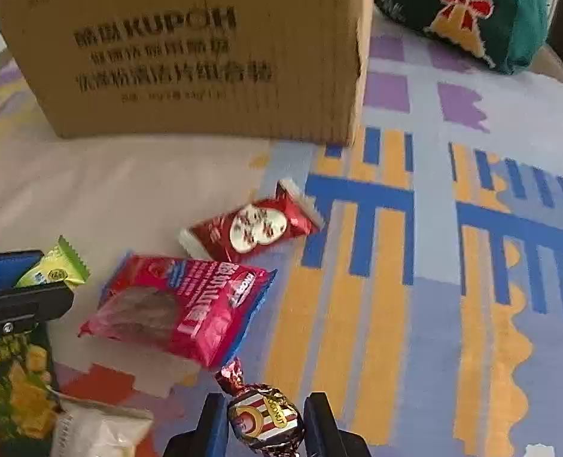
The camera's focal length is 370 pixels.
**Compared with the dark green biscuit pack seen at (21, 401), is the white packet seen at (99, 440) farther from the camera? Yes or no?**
No.

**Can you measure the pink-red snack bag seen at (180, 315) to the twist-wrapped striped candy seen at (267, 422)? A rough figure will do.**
2 inches.

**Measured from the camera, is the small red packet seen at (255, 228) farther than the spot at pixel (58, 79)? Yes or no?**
No.

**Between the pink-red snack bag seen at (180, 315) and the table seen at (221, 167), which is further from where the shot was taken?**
The table.

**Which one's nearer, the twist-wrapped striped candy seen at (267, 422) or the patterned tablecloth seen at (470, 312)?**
The twist-wrapped striped candy.

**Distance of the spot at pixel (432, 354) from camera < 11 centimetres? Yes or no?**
No.

